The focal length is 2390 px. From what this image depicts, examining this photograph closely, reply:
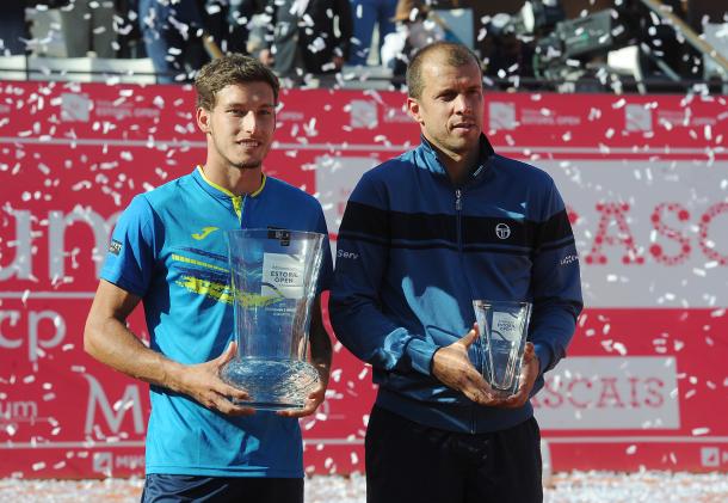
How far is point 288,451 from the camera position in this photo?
18.8 feet

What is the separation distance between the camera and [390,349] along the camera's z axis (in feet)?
18.9

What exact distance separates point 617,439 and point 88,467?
8.93ft

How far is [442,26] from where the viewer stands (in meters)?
14.7

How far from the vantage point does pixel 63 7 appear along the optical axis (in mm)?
13727

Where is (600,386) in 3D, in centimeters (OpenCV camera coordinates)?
(122, 70, 1237)

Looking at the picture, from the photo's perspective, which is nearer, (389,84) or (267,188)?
(267,188)

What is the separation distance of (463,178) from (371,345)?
0.59 meters

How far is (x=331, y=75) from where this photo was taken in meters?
13.2

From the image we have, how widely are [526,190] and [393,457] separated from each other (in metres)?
0.79

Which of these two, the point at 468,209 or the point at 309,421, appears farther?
the point at 309,421

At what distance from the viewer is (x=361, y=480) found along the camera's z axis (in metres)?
12.2

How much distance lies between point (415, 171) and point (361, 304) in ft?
1.39

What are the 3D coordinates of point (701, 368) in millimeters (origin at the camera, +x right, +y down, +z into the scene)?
(1768, 613, 12555)

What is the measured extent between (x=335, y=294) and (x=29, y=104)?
629cm

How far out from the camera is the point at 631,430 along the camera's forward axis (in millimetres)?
12406

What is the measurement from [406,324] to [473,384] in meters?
0.60

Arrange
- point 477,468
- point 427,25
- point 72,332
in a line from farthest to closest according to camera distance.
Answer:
point 427,25, point 72,332, point 477,468

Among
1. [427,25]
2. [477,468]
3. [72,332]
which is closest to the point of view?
[477,468]

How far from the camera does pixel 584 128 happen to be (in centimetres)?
1273

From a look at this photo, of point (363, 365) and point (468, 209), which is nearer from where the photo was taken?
point (468, 209)

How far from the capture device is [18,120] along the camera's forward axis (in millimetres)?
12023

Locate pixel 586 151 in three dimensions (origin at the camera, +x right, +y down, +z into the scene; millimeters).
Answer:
(1179, -531, 12687)
